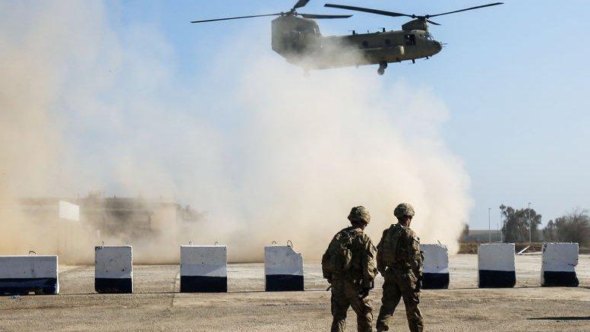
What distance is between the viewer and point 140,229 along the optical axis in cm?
5489

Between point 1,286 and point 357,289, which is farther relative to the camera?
point 1,286

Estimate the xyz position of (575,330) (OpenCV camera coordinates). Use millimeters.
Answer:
(4151, 2424, 11912)

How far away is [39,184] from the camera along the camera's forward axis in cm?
4158

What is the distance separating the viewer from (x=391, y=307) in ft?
34.6

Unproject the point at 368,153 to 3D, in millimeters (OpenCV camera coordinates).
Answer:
(4011, -703, 43997)

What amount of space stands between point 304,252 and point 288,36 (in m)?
11.2

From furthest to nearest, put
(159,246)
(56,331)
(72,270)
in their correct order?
(159,246), (72,270), (56,331)

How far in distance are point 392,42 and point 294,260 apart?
16806 mm

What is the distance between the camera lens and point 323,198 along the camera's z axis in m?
42.7

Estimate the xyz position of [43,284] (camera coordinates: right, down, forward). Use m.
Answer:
(-5.57, 2.62, 18.16)

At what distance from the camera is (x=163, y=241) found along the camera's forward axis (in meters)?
45.2

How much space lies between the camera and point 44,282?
715 inches

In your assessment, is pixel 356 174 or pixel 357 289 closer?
pixel 357 289

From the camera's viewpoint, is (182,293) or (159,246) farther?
(159,246)

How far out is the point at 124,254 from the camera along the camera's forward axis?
60.6ft

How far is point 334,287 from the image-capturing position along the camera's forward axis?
9.84 metres

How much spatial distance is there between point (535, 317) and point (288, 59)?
23.7 metres

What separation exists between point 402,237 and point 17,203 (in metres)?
33.1

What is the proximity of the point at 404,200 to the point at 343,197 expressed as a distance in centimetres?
322

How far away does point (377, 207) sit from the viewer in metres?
42.5

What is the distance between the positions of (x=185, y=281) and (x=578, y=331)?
9377 millimetres

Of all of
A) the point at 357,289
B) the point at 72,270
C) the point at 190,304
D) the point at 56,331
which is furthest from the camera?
the point at 72,270
